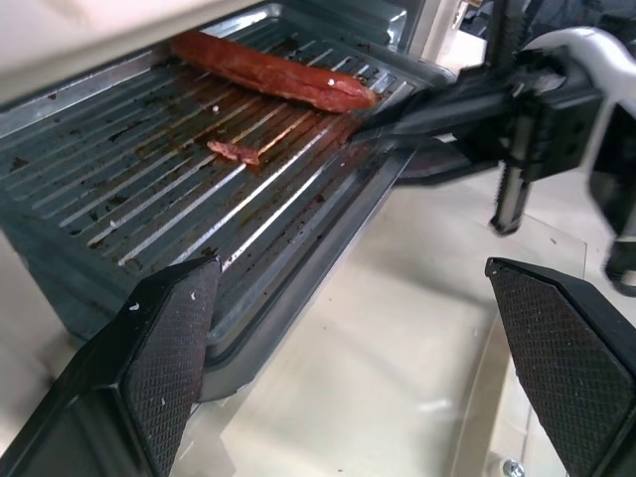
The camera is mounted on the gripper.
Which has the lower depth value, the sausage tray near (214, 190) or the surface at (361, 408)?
The sausage tray near (214, 190)
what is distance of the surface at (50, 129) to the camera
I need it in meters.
0.182 m
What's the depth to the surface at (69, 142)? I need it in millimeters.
179 mm
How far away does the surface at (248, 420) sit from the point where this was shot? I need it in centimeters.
18.7 cm
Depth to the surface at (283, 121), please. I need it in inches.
8.2 in
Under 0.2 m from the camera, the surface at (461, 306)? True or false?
False
